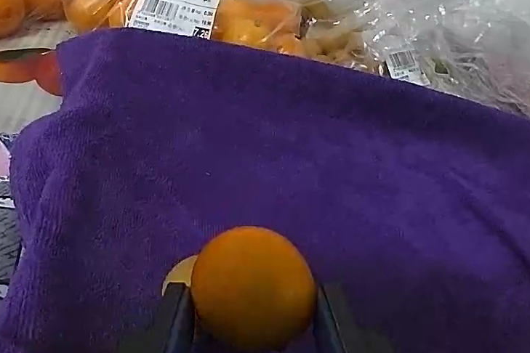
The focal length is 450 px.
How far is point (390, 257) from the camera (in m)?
0.195
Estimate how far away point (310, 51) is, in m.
0.276
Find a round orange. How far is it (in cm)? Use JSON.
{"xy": [254, 287], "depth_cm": 10.7}
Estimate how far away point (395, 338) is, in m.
0.164
